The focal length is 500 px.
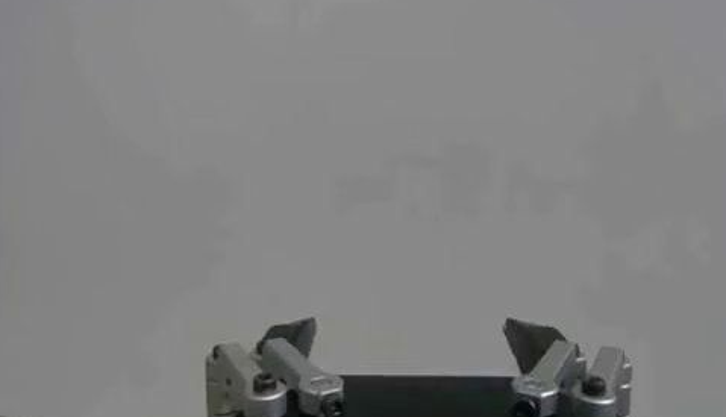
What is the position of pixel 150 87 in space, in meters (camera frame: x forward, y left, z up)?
(0.591, 0.247, 0.141)

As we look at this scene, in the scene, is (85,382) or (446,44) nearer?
(446,44)

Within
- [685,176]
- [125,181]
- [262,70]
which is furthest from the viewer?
[125,181]

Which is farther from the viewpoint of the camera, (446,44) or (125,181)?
(125,181)

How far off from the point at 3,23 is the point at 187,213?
425mm

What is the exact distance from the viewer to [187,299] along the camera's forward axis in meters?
0.559

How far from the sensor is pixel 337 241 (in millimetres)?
483

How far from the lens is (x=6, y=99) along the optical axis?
2.319ft

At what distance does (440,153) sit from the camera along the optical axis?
1.486 ft

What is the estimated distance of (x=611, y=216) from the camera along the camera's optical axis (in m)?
0.430

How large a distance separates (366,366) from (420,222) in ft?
0.484

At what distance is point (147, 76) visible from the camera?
1.943 ft

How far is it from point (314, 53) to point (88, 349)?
460 mm

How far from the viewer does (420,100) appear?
0.461m

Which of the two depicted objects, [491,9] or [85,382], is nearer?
[491,9]

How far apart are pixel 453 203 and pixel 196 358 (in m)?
0.334

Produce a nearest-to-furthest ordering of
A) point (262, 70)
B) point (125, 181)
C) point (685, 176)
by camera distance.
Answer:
1. point (685, 176)
2. point (262, 70)
3. point (125, 181)

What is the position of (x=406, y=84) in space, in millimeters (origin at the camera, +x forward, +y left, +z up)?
(465, -42, 116)

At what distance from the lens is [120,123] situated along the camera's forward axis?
0.612 metres

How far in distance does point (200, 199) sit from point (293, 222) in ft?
0.399

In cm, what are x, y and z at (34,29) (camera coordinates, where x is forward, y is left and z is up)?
(68.2, 43.8, 23.8)

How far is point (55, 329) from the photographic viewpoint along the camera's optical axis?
65.8 centimetres

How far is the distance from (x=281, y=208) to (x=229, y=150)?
9.1 centimetres
